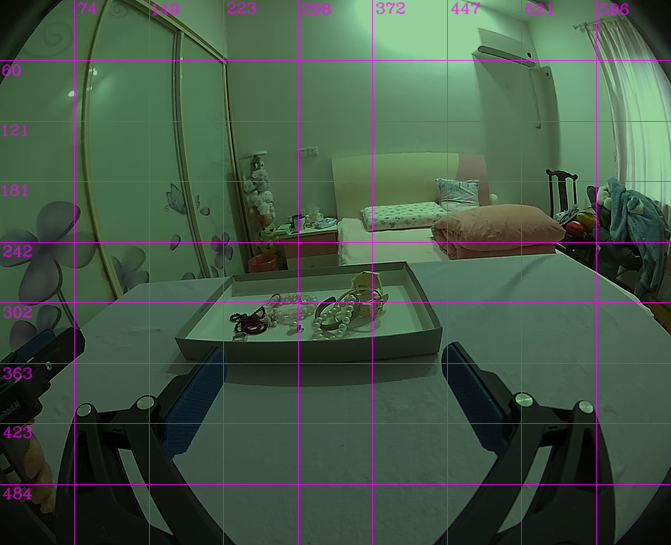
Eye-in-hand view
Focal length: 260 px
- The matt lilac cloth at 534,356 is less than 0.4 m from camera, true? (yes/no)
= yes
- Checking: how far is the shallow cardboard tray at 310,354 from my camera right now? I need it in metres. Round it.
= 0.27
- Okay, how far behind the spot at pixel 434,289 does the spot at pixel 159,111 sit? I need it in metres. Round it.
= 0.64
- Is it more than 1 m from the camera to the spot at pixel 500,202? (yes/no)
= yes
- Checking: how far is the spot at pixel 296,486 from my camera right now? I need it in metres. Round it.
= 0.14
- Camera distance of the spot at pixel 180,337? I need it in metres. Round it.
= 0.29
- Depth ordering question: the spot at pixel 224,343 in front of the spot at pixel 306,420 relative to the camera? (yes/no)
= no
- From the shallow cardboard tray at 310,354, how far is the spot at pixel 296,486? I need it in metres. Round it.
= 0.15
